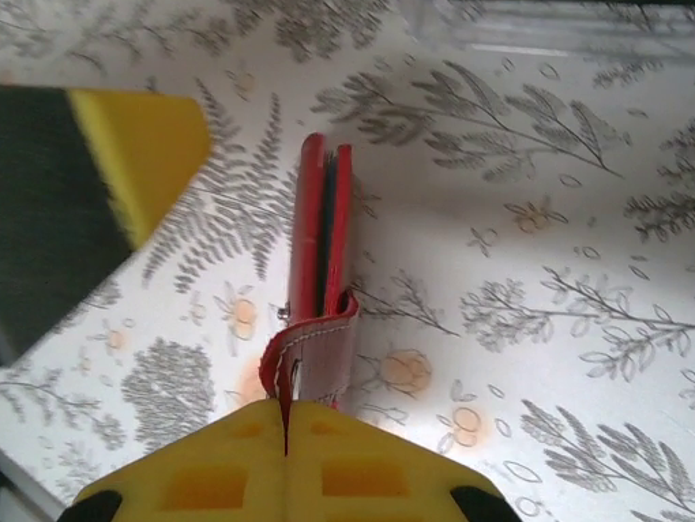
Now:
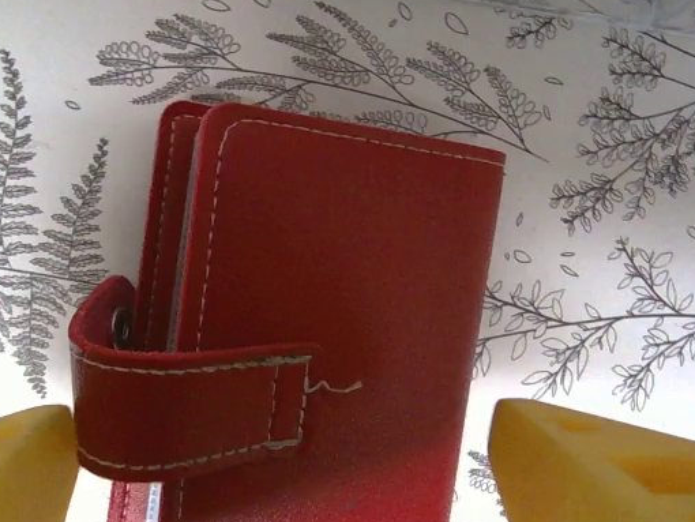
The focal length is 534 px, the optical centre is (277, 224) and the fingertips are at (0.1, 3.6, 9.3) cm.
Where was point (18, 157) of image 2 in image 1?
[272, 148]
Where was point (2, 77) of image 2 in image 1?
[270, 106]
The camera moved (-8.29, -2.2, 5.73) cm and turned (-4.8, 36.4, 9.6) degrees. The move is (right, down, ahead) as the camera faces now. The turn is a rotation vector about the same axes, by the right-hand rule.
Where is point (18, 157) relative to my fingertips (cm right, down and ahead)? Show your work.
Same point in image 1: (272, 148)
Lens distortion: small
Without the rotation = (272, 148) rotated by (4.8, -36.4, -9.6) degrees = (-150, 111)
Shift in x = -150 − 18 = -168 px
Pixels from centre = -150 − 277 = -427 px
Depth = (focal length × move right − pixels from centre × move ahead) / shift = (534 × (-8.29) − (-427) × 5.73) / (-168) = (-4426.86 − (-2446.71)) / (-168) = -1980.15 / (-168) = 11.8 cm
Right of the camera = (x − centre x) × depth / focal length = (18 − 277) × 11.8 / 534 = -5.7 cm
Down from the camera = (y − centre y) × depth / focal length = (157 − 224) × 11.8 / 534 = -1.5 cm
From the fingertips = (right, down, depth) − fingertips = (-5.7, -1.5, 11.8) − (0.1, 3.6, 9.3) = (-5.8, -5.1, 2.5) cm
Between the fingers? no
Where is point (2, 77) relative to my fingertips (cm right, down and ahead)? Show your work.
Same point in image 1: (270, 106)
Lens distortion: small
Without the rotation = (270, 106) rotated by (4.8, -36.4, -9.6) degrees = (-166, 56)
Shift in x = -166 − 2 = -168 px
Pixels from centre = -166 − 277 = -443 px
Depth = (focal length × move right − pixels from centre × move ahead) / shift = (534 × (-8.29) − (-443) × 5.73) / (-168) = (-4426.86 − (-2538.39)) / (-168) = -1888.47 / (-168) = 11.2 cm
Right of the camera = (x − centre x) × depth / focal length = (2 − 277) × 11.2 / 534 = -5.8 cm
Down from the camera = (y − centre y) × depth / focal length = (77 − 224) × 11.2 / 534 = -3.1 cm
From the fingertips = (right, down, depth) − fingertips = (-5.8, -3.1, 11.2) − (0.1, 3.6, 9.3) = (-5.9, -6.7, 1.9) cm
Between the fingers? no
